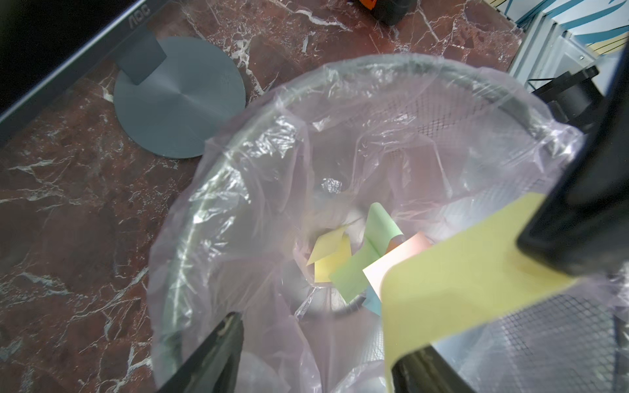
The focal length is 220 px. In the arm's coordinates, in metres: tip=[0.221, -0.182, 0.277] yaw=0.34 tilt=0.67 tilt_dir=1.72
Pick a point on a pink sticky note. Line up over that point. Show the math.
Pink sticky note: pixel (418, 243)
Spot straight below the gripper: (290, 262)
Offset right in the picture ≈ 0.124 m
Offset up in the picture ≈ 0.028 m
Picture right, in the arm's axes = (cos(yaw), sin(yaw)) = (cos(0.34), sin(0.34)) = (0.943, 0.333)
Picture up, in the arm's axes = (-sin(yaw), cos(yaw)) = (-0.333, 0.943)
Move = offset right × picture right + offset up × picture up = 0.124 × (0.943, 0.333) + 0.028 × (-0.333, 0.943) = (0.108, 0.068) m
Goal = tip + move = (0.221, -0.182) + (0.108, 0.068) = (0.329, -0.114) m
Distance to move = √(0.108² + 0.068²) = 0.128 m
Lined up to begin with (within 0.02 m)? 0.128 ≥ 0.02, so no
